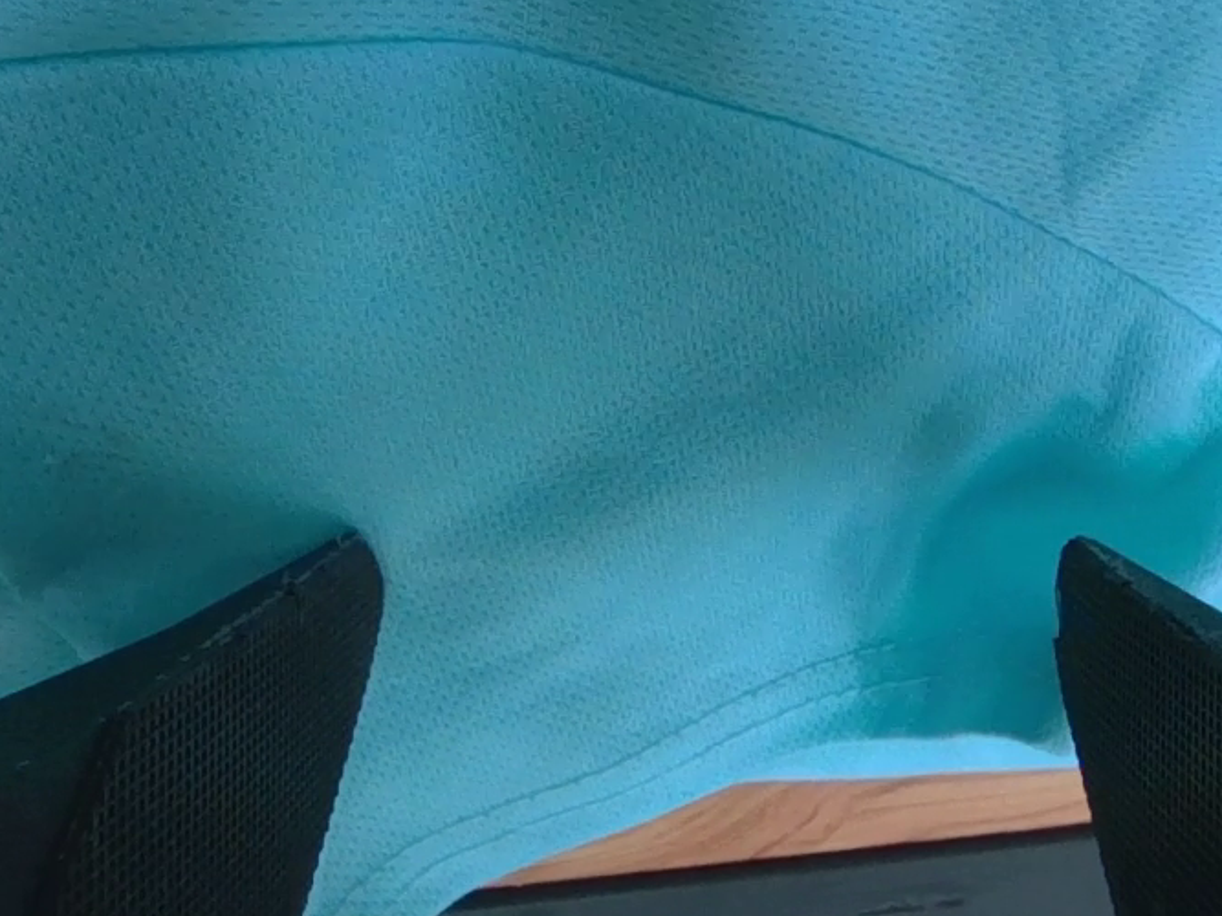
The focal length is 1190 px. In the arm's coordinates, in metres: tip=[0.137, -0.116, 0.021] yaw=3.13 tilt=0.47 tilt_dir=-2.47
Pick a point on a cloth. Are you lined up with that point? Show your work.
Cloth: pixel (744, 176)
Where the gripper would land: (679, 501)
Gap right in the picture ≈ 0.009 m
Gap up in the picture ≈ 0.044 m
Picture right, in the arm's axes = (cos(yaw), sin(yaw)) = (cos(3.13), sin(3.13)) = (-1.000, 0.012)
Picture up, in the arm's axes = (-sin(yaw), cos(yaw)) = (-0.012, -1.000)
Move = gap right × picture right + gap up × picture up = 0.009 × (-1.000, 0.012) + 0.044 × (-0.012, -1.000) = (-0.010, -0.044) m
New position = tip + move = (0.137, -0.116) + (-0.010, -0.044) = (0.127, -0.160) m
Length of the move = √((-0.010)² + (-0.044)²) = 0.045 m
Lined up (within 0.02 m)? 0.045 ≥ 0.02, so no
